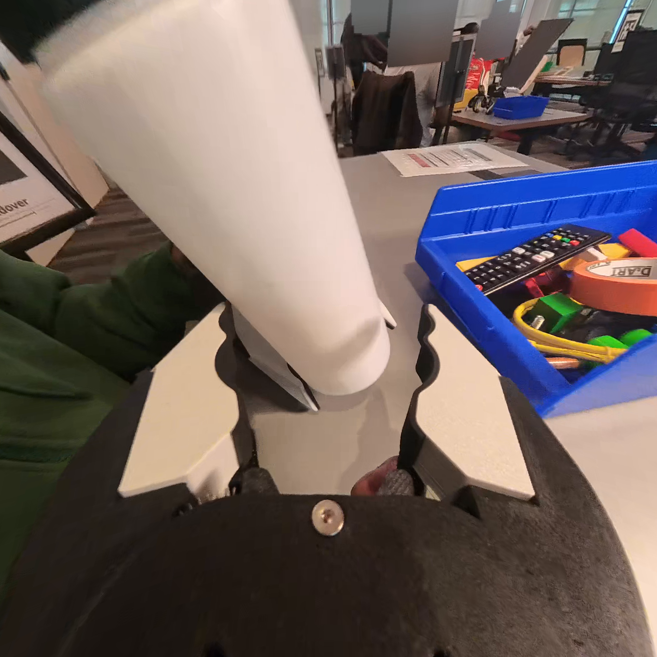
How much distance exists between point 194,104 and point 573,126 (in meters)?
5.513

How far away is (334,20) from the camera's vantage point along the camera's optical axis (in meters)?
4.898

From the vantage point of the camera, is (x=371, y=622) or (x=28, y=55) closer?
(x=371, y=622)

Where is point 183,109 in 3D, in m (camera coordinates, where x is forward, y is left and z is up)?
(0.063, 0.033, 0.050)

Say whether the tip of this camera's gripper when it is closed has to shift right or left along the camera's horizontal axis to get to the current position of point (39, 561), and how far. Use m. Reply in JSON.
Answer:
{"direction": "left", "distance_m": 0.049}

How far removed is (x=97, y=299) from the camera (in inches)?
11.75

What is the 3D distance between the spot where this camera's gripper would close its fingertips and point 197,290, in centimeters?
10.7

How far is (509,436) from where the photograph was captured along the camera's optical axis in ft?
0.229

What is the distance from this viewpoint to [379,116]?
1.725 meters

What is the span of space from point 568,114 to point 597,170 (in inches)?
105.57

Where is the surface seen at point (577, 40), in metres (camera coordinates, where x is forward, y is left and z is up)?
(3.418, -3.087, 3.570)

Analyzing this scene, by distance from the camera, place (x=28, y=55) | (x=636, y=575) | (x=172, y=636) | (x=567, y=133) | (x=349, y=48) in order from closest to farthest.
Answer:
(x=172, y=636), (x=28, y=55), (x=636, y=575), (x=349, y=48), (x=567, y=133)

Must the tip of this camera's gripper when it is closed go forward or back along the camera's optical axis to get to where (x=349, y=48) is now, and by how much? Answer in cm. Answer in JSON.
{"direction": "forward", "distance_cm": 293.3}

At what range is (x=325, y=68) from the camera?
13.070 feet

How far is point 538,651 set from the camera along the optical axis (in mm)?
38

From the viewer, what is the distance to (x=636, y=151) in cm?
304.3

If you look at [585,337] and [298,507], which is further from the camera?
[585,337]

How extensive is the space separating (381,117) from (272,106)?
2.106 meters

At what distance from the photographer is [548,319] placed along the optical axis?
0.252 m

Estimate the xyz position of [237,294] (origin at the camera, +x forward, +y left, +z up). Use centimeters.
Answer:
(11.3, 3.7, 1.4)

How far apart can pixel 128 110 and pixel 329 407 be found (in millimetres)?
200

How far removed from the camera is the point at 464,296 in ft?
0.776

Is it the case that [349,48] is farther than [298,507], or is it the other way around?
[349,48]

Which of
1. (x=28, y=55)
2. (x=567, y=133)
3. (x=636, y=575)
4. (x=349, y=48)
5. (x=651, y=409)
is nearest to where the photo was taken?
(x=28, y=55)

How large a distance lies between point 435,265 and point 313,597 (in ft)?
0.914

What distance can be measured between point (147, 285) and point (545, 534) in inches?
12.86

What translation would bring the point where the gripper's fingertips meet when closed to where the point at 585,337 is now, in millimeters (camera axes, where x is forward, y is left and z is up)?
(77, -216, -22)
